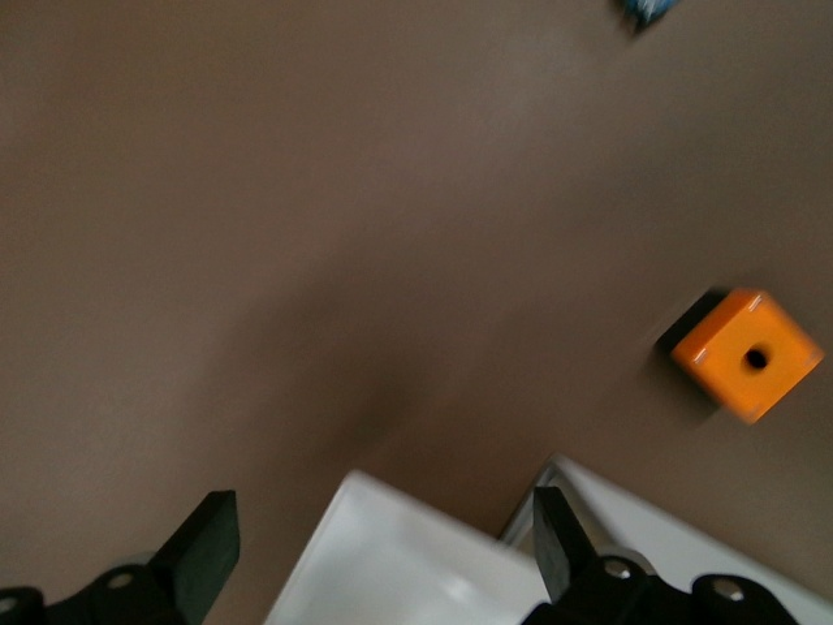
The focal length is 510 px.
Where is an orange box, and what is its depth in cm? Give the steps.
Position in the image: (747, 352)
Edges: (707, 314), (785, 392)
Span in pixels = √((785 - 707)² + (392 - 314)²) = 110 px
True span ≈ 8.5 cm
Distance = focal length · true span / span in pixels = 510 · 8.5 / 110 = 39.4 cm
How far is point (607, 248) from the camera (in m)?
0.448
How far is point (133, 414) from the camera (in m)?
0.465
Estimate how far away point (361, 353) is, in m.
0.459
